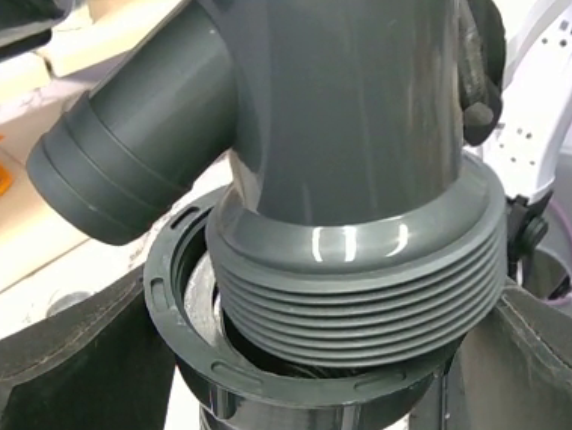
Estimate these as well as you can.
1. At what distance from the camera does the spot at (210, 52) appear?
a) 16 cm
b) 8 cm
b) 8 cm
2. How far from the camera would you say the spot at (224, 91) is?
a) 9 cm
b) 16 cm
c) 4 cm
a) 9 cm
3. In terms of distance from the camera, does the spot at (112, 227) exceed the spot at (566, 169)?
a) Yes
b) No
b) No
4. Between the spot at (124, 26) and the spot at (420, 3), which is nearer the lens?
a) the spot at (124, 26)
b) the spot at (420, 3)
b) the spot at (420, 3)
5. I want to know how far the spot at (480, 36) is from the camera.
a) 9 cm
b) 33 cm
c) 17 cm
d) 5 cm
c) 17 cm
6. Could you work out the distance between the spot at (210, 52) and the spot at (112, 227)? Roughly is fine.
3 cm
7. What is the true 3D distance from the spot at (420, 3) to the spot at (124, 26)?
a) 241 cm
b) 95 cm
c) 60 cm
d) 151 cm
c) 60 cm
